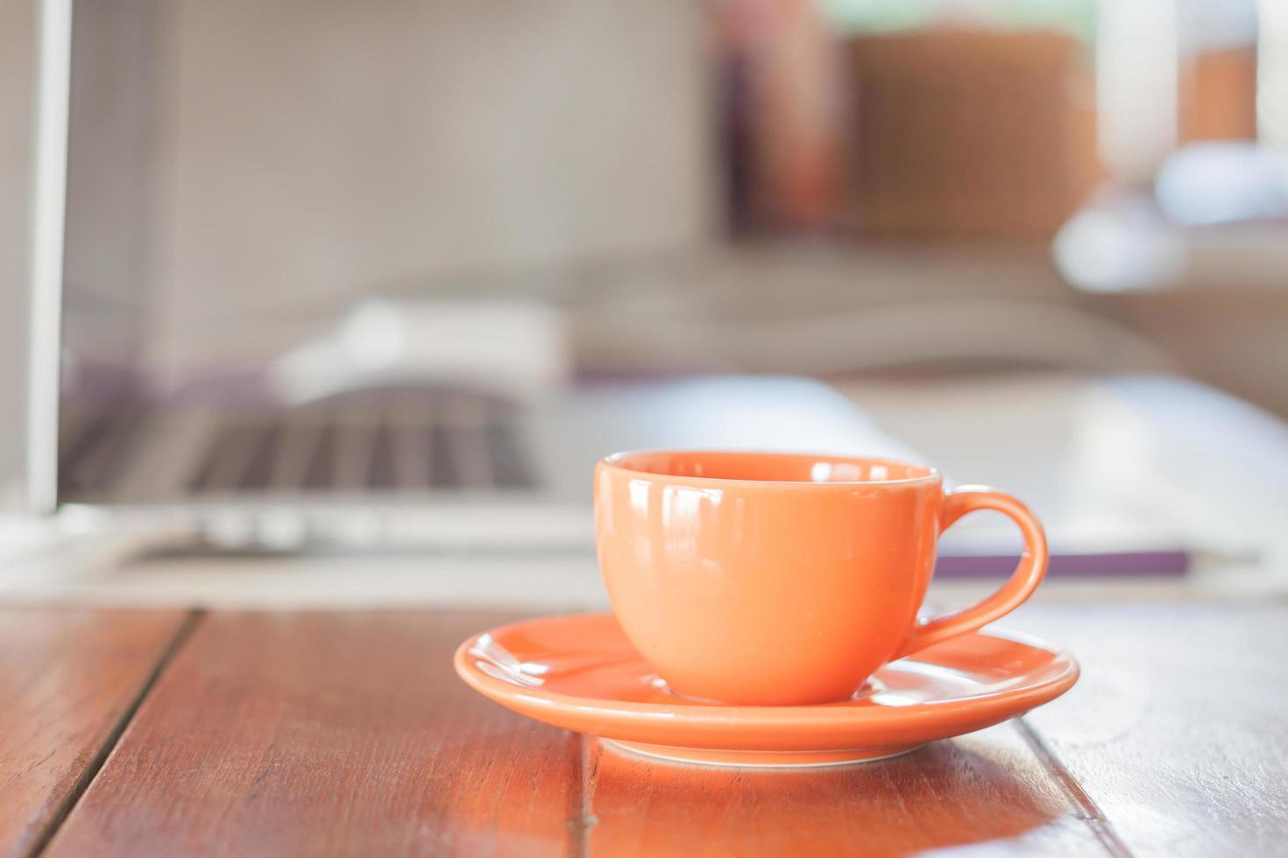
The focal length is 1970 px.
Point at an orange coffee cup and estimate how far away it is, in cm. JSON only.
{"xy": [784, 566], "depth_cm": 43.6}
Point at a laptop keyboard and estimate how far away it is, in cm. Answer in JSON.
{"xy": [318, 448], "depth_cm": 88.2}
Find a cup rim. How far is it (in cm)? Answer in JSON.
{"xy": [687, 479], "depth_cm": 44.0}
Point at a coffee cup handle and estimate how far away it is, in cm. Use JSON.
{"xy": [1011, 587], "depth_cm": 46.4}
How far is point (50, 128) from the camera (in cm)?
62.6
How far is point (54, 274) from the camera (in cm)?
62.9
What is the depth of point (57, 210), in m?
0.63
